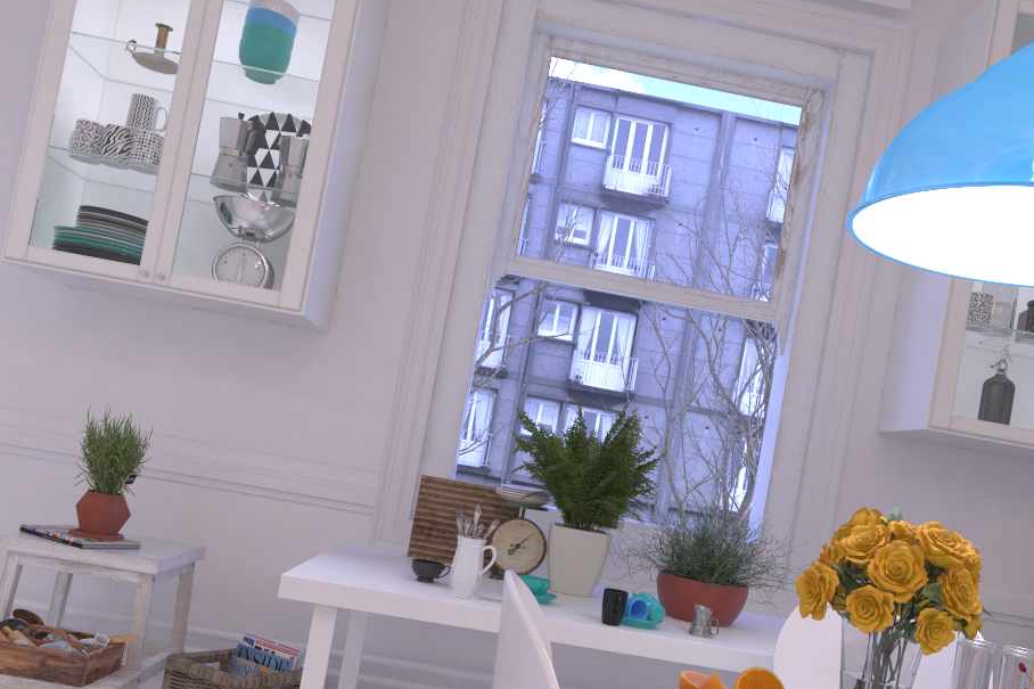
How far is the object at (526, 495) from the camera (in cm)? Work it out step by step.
Edge pixels: (496, 490), (550, 499)
Real size ≈ 15.5 cm
Apparent size = √((550 - 496)² + (499 - 490)²) = 55 px
Focal length ≈ 1010 px
Depth = focal length × real size / apparent size = 1010 × 15.5 / 55 = 284.6 cm
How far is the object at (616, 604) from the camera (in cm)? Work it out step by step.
Edge pixels: (616, 589), (610, 625)
Real size ≈ 8.3 cm
Apparent size = √((616 - 610)² + (625 - 589)²) = 36 px
Depth = focal length × real size / apparent size = 1010 × 8.3 / 36 = 232.9 cm
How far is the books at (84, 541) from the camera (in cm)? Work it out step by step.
Edge pixels: (20, 525), (138, 547)
Real size ≈ 32.0 cm
Apparent size = √((138 - 20)² + (547 - 525)²) = 120 px
Depth = focal length × real size / apparent size = 1010 × 32.0 / 120 = 269.3 cm
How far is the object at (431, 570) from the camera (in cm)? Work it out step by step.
Edge pixels: (411, 565), (449, 572)
Real size ≈ 9.3 cm
Apparent size = √((449 - 411)² + (572 - 565)²) = 39 px
Depth = focal length × real size / apparent size = 1010 × 9.3 / 39 = 240.8 cm
